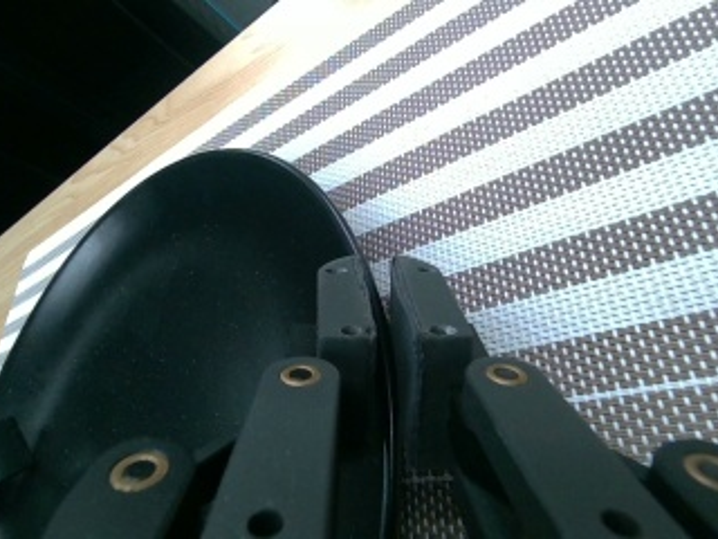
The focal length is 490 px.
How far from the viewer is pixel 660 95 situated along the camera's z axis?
111 mm

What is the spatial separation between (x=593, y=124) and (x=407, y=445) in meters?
0.088

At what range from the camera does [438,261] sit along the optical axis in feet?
0.430

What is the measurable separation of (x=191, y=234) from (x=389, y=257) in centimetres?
9.2

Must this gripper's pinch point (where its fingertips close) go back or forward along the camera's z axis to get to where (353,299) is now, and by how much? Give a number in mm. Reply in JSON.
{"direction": "back", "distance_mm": 27}

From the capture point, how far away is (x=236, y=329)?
16.1cm

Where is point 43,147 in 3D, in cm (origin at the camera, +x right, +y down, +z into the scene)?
(-79.3, -30.8, 118.2)

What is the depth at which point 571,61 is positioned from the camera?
0.129 meters

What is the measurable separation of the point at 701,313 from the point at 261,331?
0.110m

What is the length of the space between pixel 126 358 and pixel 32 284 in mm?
194

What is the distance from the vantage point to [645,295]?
9.8 centimetres

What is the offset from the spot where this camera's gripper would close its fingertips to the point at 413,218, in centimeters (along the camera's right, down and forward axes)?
(1.2, -2.1, 2.9)

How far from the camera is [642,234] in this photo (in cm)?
10.3

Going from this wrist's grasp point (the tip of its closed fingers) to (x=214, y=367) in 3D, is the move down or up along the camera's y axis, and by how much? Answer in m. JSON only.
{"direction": "down", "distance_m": 0.027}

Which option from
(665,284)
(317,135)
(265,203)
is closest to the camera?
(665,284)

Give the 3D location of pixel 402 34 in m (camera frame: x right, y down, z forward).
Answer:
(0.016, -0.085, 0.177)

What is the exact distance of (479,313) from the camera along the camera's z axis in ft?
0.389

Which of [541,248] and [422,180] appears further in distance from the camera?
[422,180]

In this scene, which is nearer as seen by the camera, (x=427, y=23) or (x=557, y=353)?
(x=557, y=353)

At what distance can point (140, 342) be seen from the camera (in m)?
0.194

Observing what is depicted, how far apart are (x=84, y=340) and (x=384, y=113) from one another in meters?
0.164

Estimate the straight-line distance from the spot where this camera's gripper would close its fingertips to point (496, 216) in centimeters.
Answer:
3.9

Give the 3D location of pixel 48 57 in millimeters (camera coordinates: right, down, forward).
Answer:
(-747, -511, 1129)

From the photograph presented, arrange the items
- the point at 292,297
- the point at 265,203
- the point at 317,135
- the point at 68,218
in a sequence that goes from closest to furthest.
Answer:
the point at 292,297 → the point at 265,203 → the point at 317,135 → the point at 68,218

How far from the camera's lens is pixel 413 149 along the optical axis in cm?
15.2

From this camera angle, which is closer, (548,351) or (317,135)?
(548,351)
